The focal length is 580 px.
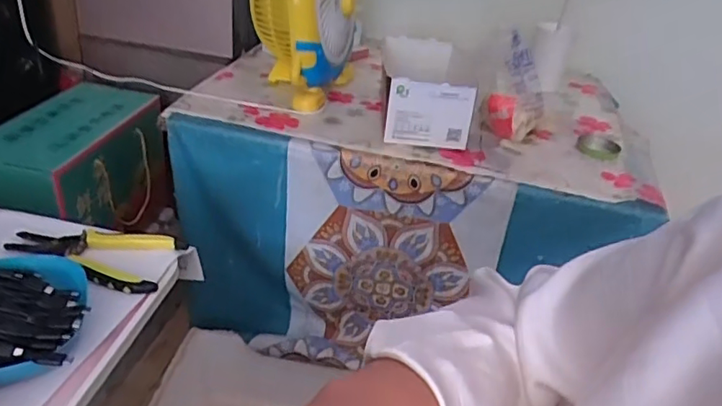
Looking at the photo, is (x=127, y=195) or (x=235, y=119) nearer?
(x=235, y=119)

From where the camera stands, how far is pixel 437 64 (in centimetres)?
100.9

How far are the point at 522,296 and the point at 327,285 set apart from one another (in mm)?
590

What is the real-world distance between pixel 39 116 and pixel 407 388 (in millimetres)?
837

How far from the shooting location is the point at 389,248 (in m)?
0.87

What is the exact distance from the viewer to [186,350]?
1.00 meters

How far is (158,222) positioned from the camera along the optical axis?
1080 millimetres

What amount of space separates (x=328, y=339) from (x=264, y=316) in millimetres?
117

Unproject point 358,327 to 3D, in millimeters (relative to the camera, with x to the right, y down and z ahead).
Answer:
(-4, 204, 947)

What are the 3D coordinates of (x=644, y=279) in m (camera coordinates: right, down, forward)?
(0.135, 0.036, 0.276)

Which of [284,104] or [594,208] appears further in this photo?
[284,104]

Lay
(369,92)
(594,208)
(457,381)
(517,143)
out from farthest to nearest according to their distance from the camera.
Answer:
1. (369,92)
2. (517,143)
3. (594,208)
4. (457,381)

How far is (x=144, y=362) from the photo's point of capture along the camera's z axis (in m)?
0.99

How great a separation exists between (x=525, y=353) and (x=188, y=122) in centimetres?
63.1

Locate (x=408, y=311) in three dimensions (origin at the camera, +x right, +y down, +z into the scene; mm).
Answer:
(74, 171, 906)

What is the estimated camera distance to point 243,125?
0.81 m

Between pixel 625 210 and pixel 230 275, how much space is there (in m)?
0.60

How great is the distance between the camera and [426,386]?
0.29 m

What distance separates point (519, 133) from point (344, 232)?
0.31 m

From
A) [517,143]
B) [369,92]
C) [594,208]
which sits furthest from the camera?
[369,92]

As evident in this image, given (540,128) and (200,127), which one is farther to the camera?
(540,128)

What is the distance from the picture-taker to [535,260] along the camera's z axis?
0.81 meters

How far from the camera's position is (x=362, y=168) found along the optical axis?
807 millimetres
